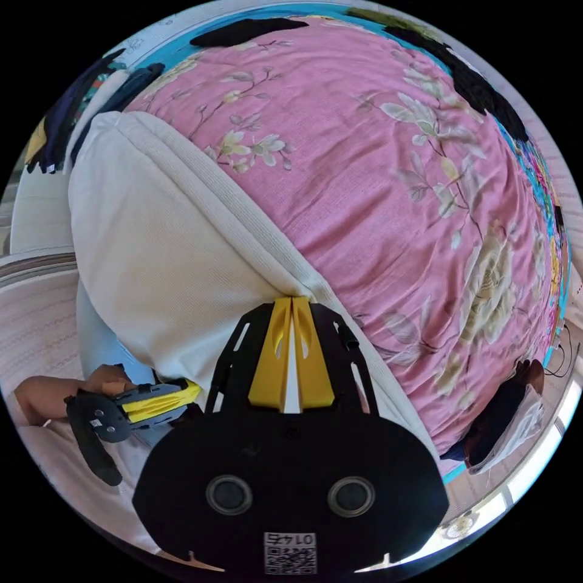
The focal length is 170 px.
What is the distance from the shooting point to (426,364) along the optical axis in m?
0.179

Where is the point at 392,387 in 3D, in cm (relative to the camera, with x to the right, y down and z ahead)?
(13.6, 12.0, 18.3)

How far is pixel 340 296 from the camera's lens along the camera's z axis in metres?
0.176

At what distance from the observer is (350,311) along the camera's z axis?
0.178 metres

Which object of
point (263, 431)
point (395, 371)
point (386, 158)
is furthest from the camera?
point (395, 371)

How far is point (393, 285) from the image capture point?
0.170 metres

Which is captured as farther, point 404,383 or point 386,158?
point 404,383

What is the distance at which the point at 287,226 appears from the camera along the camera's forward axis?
0.164m

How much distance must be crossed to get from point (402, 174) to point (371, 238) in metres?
0.098

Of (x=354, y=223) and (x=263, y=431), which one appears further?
(x=354, y=223)

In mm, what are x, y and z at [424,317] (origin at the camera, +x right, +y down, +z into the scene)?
(169, 27, 173)

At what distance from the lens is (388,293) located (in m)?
0.171

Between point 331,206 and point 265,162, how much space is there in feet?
0.283

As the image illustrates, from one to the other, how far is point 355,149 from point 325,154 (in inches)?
1.48

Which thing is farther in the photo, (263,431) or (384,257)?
(384,257)

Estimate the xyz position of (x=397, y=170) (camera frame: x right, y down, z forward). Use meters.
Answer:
(0.127, -0.148, 0.145)

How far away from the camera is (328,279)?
175 millimetres

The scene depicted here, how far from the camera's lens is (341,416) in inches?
1.86

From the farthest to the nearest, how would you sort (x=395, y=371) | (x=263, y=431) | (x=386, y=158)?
(x=395, y=371) > (x=386, y=158) > (x=263, y=431)

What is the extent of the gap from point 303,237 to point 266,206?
0.163ft

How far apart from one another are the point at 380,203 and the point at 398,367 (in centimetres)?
20.1

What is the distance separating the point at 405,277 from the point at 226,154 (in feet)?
0.808

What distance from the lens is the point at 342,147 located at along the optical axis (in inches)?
5.59
